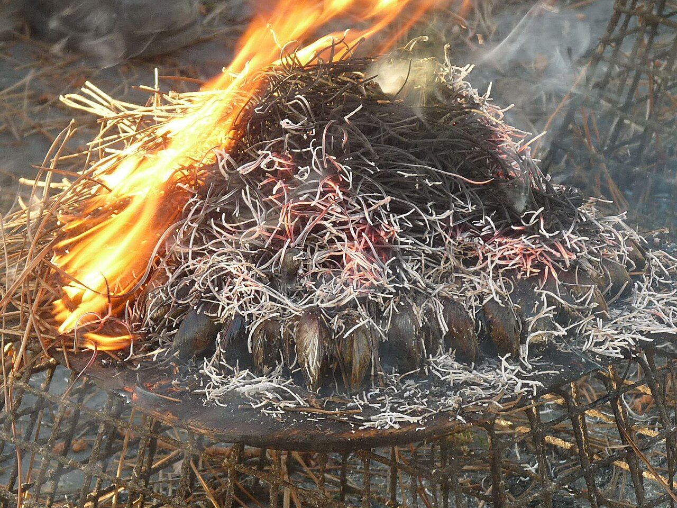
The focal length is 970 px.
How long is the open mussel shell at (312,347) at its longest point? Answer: Looks like 5.5 centimeters.
